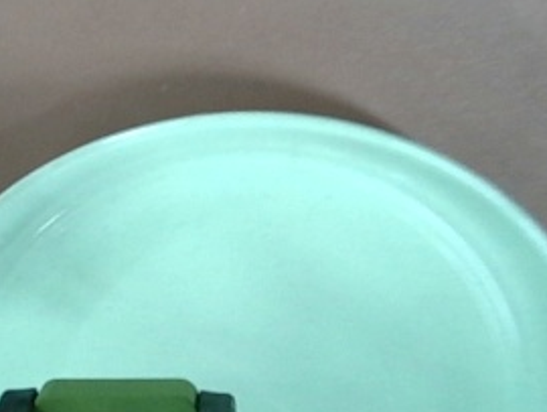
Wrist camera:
1. distance camera the spot at pixel (x=418, y=378)
Answer in a sentence.
The z-distance from the camera to the spot at pixel (x=418, y=378) is 241 millimetres.
2. Along the viewing direction, how far away is the spot at pixel (x=17, y=279)? Answer in a sentence.
The distance from the camera to the spot at pixel (x=17, y=279) is 214 millimetres.
3. What's the distance from my viewpoint to the spot at pixel (x=513, y=165)? Answer in a sentence.
The camera is separated from the spot at pixel (x=513, y=165) by 223 millimetres.
4. i need the depth for the spot at pixel (x=75, y=341)
Answer in a sentence.
The photo places the spot at pixel (x=75, y=341) at a depth of 226 millimetres.
